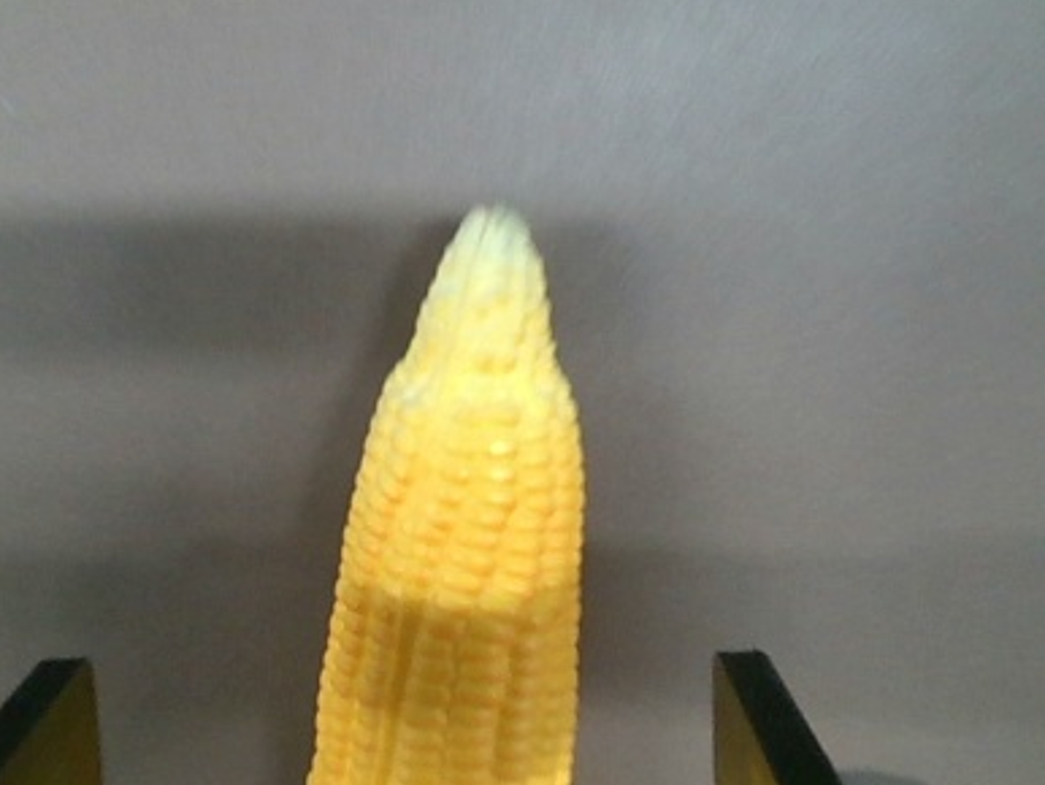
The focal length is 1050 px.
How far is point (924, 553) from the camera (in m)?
0.20
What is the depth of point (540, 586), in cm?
16.3
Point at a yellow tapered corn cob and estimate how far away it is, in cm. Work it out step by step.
Position in the image: (450, 678)
Edge pixels: (342, 567), (576, 589)
Size in pixels = sqrt((576 - 342)**2 + (589 - 567)**2) = 235 px
Real size ~ 3.8 cm
Distance from the camera = focal length * real size / size in pixels = 1050 * 3.8 / 235 = 17.0 cm
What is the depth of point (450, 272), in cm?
17.5
